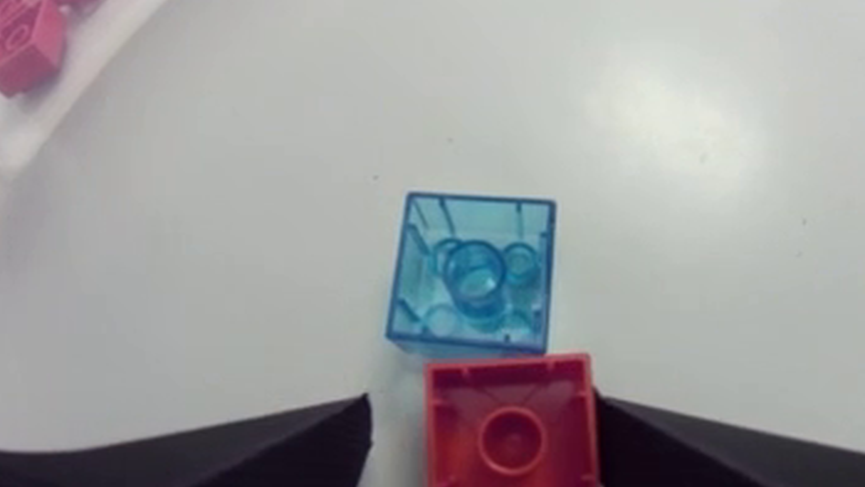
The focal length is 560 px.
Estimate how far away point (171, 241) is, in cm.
14.6
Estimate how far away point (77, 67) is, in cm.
17.8
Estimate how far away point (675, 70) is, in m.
0.149
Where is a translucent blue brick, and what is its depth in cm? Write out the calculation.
Location: (470, 280)
Endpoints: (465, 356), (475, 196)
Size in pixels = sqrt((475 - 465)**2 + (356 - 196)**2) = 160 px
Actual size ~ 3.3 cm
Distance from the camera = focal length * actual size / size in pixels = 560 * 3.3 / 160 = 11.6 cm
